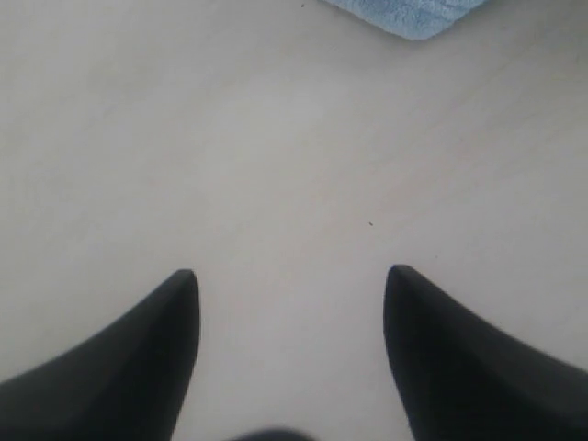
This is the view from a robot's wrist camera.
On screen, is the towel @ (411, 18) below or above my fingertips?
In the image, the towel @ (411, 18) is above the fingertips.
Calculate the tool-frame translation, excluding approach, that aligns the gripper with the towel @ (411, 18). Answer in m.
You'd move 0.063 m right and 0.077 m up.
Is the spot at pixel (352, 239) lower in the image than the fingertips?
No.
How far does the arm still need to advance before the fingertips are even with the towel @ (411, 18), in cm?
16.4 cm ahead.
